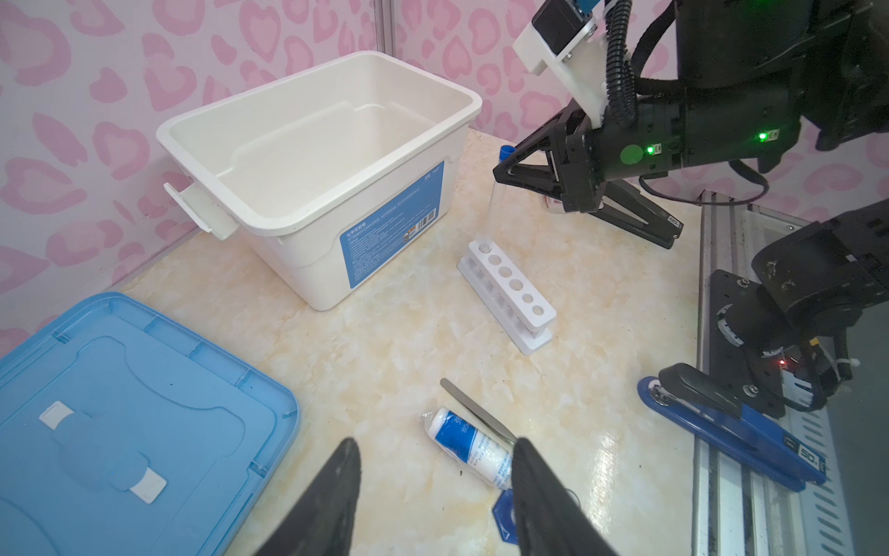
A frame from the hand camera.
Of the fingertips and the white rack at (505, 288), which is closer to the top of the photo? The white rack at (505, 288) is nearer the top of the photo than the fingertips.
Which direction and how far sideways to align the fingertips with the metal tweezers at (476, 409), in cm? Roughly 5.1cm to the right.
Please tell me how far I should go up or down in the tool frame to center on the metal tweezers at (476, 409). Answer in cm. The gripper should go 18.8cm down.
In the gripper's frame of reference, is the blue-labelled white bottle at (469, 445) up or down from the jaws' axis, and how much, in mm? You'd move 181mm down.
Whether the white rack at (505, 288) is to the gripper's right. yep
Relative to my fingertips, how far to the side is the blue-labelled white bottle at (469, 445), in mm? From here, 38mm to the right.
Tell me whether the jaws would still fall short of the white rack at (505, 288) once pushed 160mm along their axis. yep
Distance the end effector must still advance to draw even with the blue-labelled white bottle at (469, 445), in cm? The blue-labelled white bottle at (469, 445): 13.7cm.
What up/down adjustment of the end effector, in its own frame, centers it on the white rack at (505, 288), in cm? It's 9.0cm down.
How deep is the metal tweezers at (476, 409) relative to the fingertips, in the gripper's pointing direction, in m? Roughly 0.184m ahead of the tips.
